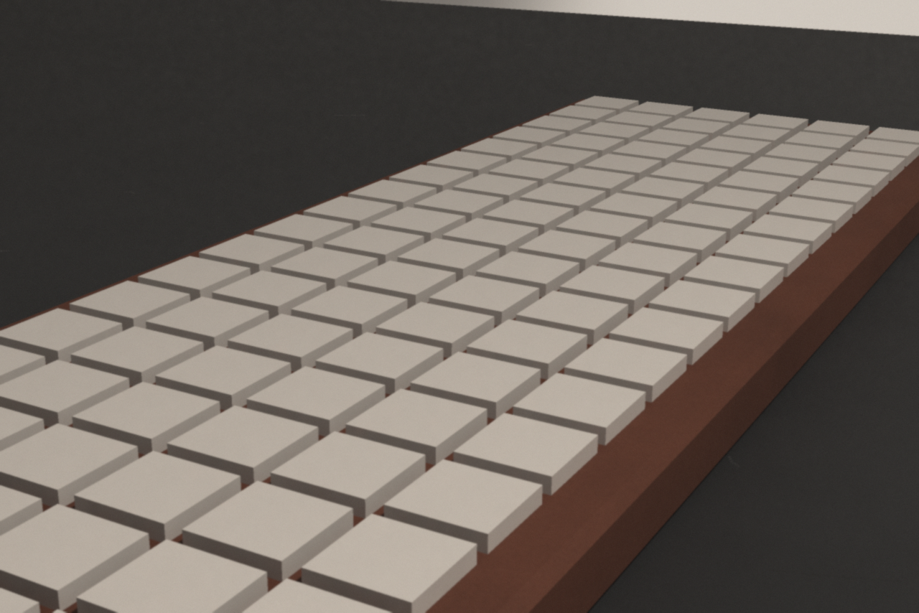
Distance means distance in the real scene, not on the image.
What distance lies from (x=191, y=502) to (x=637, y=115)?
0.275 meters

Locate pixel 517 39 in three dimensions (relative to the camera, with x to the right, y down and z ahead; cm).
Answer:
(2.9, -13.6, 69.0)

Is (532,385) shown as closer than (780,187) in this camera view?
Yes

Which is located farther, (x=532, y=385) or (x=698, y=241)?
(x=698, y=241)

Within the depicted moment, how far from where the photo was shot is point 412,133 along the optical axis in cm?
47.9

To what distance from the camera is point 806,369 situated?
0.275 m

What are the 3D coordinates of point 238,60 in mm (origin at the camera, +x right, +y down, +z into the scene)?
(-101, -113, 622)

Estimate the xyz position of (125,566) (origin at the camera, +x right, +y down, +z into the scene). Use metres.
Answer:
(-0.041, 0.032, 0.168)

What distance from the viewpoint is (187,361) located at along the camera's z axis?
0.759 feet

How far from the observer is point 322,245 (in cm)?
30.2

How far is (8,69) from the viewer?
1.951 feet

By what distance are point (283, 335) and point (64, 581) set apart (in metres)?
0.085

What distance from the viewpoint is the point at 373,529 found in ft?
0.581

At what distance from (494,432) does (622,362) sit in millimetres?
37

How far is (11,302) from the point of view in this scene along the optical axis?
0.309 m

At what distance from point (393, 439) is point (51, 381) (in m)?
0.060

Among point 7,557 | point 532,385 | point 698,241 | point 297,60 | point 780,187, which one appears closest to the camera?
point 7,557

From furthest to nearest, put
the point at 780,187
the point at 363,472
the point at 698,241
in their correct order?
the point at 780,187
the point at 698,241
the point at 363,472

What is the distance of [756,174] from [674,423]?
0.157 metres

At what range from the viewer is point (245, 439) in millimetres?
202

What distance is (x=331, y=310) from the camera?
0.840 feet

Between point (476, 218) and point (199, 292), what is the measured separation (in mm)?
76
